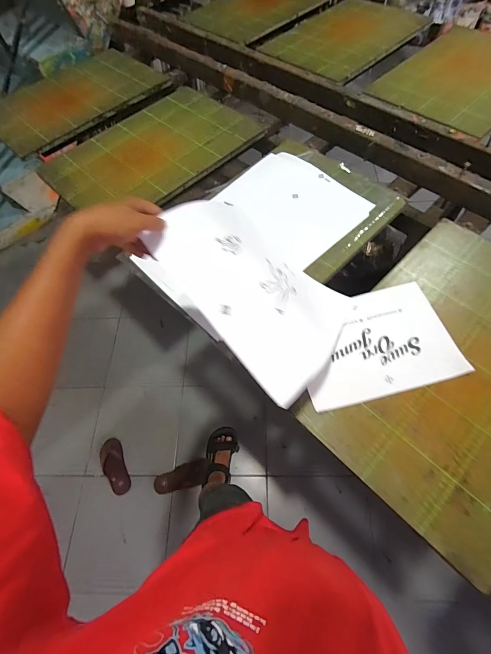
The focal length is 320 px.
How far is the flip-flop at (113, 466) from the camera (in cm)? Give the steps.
Opposite edges: (107, 439), (122, 495)
True size ≈ 25.6 cm
Size in pixels = √((122 − 107)² + (495 − 439)²) = 58 px
Distance from the camera = focal length × true size / size in pixels = 320 × 25.6 / 58 = 141.2 cm
